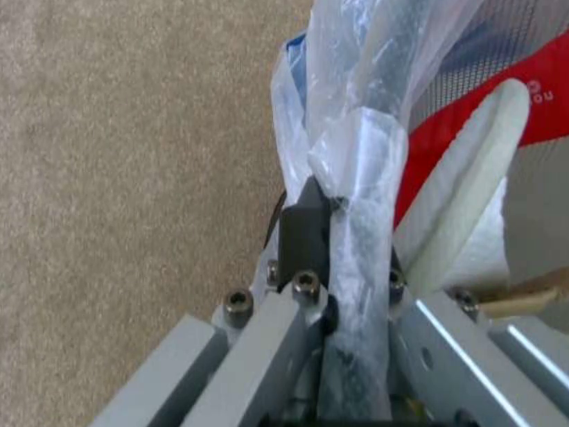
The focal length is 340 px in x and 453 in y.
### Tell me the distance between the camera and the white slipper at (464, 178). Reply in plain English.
13.0 centimetres from the camera.

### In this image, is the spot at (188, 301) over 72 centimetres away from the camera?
no

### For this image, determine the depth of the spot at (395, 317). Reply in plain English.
It's roughly 10.2 centimetres from the lens.

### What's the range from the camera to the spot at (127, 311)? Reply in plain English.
Looks like 37.9 centimetres.

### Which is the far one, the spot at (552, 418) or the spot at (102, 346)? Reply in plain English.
The spot at (102, 346) sits farther back.

